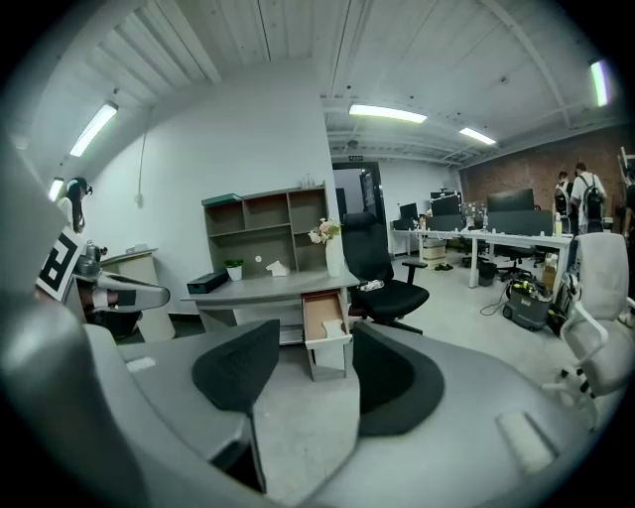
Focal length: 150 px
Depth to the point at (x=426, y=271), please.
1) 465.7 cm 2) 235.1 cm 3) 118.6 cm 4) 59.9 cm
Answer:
2
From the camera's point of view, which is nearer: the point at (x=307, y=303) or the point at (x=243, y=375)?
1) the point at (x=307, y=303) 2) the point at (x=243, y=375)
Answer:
2
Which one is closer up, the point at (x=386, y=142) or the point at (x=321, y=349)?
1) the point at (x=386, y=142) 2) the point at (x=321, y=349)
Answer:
2
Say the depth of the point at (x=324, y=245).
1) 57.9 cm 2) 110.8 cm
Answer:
2
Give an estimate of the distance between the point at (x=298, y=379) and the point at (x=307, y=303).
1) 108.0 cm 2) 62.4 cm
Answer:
2
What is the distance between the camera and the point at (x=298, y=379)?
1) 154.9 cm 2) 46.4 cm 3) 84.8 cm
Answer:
3
